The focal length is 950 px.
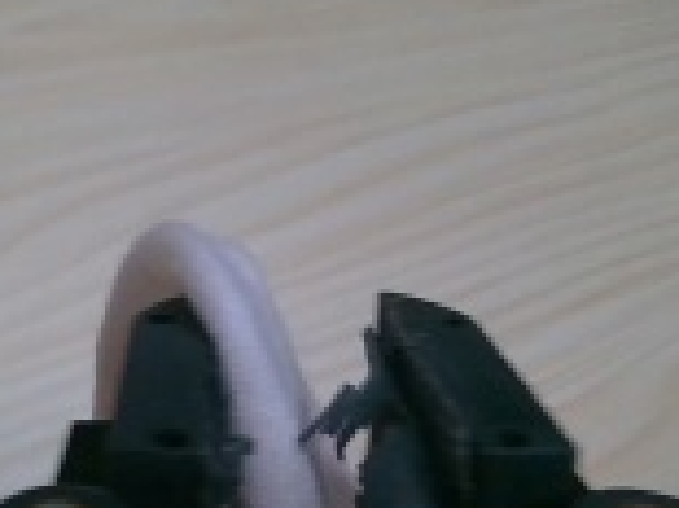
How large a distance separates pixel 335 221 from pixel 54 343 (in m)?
0.087

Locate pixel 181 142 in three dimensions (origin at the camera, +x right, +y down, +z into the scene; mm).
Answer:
(-43, -30, 258)

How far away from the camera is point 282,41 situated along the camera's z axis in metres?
0.303

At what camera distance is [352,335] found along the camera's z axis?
23.4 centimetres

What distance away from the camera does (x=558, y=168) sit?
1.009ft

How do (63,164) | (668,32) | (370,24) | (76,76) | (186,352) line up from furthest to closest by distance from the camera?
(668,32)
(370,24)
(76,76)
(63,164)
(186,352)

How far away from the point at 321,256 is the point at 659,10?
21.8 cm

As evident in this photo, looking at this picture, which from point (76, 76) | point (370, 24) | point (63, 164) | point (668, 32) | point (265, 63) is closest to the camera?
point (63, 164)

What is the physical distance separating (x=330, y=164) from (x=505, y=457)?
0.199 metres

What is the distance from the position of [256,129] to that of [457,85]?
0.079m

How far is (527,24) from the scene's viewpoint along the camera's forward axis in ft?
1.172

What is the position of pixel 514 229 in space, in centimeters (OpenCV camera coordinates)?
(4.9, -0.6, 28.1)

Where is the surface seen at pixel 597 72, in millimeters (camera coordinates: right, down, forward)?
(88, -63, 352)

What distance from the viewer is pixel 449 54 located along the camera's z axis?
0.328 meters

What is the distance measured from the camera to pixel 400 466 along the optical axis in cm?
8.9

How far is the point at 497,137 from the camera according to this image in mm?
307

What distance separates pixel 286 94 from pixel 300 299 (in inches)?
3.05

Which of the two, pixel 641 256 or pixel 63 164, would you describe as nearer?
pixel 63 164

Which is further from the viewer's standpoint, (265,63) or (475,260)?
(265,63)

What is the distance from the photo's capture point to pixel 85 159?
0.792ft

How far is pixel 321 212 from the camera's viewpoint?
10.19 inches

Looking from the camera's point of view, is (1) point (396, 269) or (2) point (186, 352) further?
(1) point (396, 269)

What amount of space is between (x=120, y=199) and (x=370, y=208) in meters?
0.070
